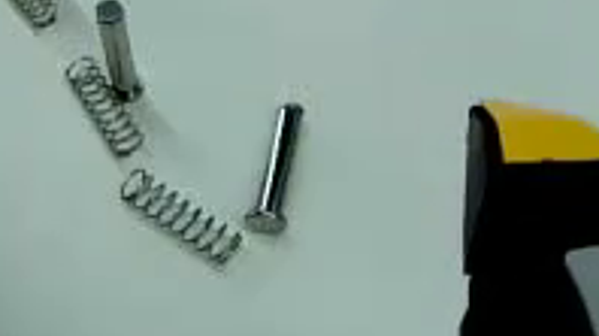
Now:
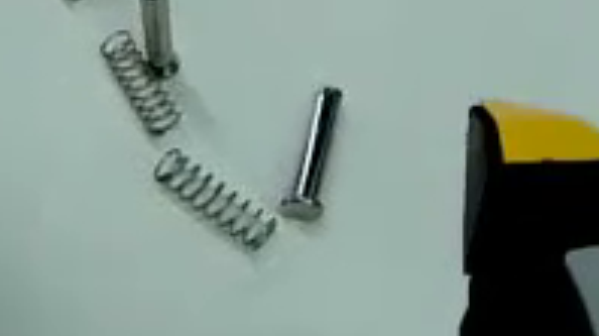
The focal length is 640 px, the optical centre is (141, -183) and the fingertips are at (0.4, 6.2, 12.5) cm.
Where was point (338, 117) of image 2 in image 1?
[300, 133]
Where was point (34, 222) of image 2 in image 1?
[8, 241]
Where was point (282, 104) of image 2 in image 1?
[246, 120]
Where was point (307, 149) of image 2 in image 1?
[269, 165]
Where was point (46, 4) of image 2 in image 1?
[14, 32]
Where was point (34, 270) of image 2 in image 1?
[10, 288]
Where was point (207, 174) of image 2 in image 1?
[171, 191]
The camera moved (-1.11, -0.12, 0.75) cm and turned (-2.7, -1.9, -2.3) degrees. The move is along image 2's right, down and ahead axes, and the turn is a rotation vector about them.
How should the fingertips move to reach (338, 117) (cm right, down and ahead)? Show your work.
In image 1: (300, 133)
Lens distortion: too large to triangulate
Depth ≈ 24.0 cm
Right of the camera ≈ 8.3 cm
Down from the camera ≈ 12.7 cm
From the fingertips = (right, down, depth) - fingertips = (8.3, 12.7, 24.0) - (0.4, 6.2, 12.5) = (7.9, 6.5, 11.5) cm
Is that point where the fingertips would close? no
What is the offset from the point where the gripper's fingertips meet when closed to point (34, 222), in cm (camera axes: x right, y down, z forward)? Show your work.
In image 1: (8, 241)
Lens distortion: too large to triangulate
Depth ≈ 21.1 cm
Right of the camera ≈ -4.2 cm
Down from the camera ≈ 15.8 cm
From the fingertips = (right, down, depth) - fingertips = (-4.2, 15.8, 21.1) - (0.4, 6.2, 12.5) = (-4.6, 9.6, 8.6) cm
Is that point where the fingertips would close? no
